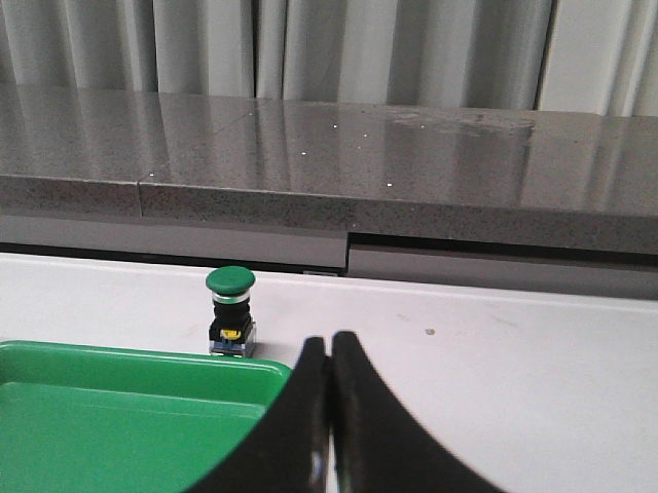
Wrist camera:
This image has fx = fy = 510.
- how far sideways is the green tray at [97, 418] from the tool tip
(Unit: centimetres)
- 16.6 centimetres left
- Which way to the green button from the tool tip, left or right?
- left
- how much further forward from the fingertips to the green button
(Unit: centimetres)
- 25.8 centimetres
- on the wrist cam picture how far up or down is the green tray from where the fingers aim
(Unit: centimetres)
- 17.7 centimetres down
